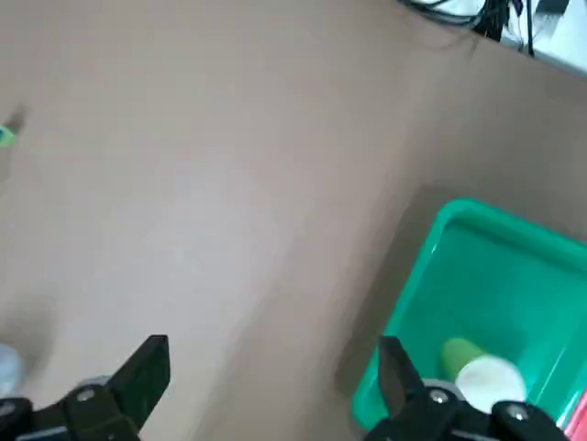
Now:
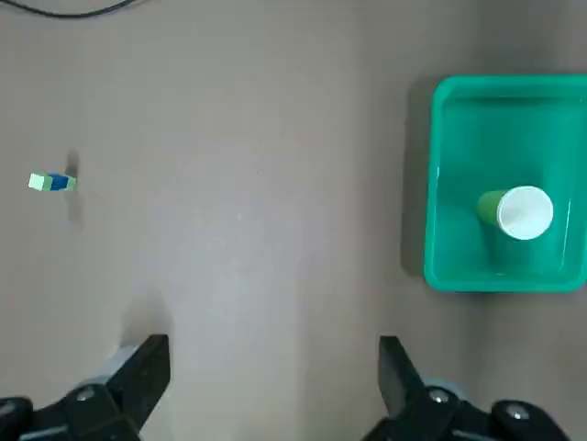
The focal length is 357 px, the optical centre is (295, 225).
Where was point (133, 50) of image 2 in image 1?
[134, 27]
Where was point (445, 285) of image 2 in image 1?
[371, 422]
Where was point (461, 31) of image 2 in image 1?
[493, 154]
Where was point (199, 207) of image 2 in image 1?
[137, 224]
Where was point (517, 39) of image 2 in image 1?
[549, 187]
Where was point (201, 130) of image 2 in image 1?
[172, 143]
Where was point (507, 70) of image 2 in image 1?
[527, 215]
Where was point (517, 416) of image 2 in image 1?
on the gripper
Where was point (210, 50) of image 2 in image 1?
[217, 62]
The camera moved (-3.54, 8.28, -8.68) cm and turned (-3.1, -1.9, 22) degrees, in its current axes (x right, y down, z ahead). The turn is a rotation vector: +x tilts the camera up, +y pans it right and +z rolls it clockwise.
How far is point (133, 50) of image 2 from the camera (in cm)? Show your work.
Same point in image 1: (134, 27)
Lens distortion: small
Without the rotation = (134, 27) rotated by (3.1, 1.9, -22) degrees = (78, 80)
Shift in x = 78 - 133 = -55 px
Pixels from centre = 78 - 295 = -217 px
Depth = (focal length * move right - pixels from centre * move ahead) / shift = (357 * (-3.54) - (-217) * (-8.68)) / (-55) = (-1263.78 - 1883.56) / (-55) = -3147.34 / (-55) = 57.2 cm
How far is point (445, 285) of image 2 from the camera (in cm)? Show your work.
Same point in image 1: (371, 422)
Lens distortion: small
Without the rotation = (371, 422) rotated by (3.1, 1.9, -22) degrees = (445, 356)
Shift in y = 356 - 285 = 71 px
Pixels from centre = 356 - 225 = 131 px
Depth = (focal length * move down - pixels from centre * move ahead) / shift = (357 * 8.28 - 131 * (-8.68)) / 71 = (2955.96 - (-1137.08)) / 71 = 4093.04 / 71 = 57.6 cm
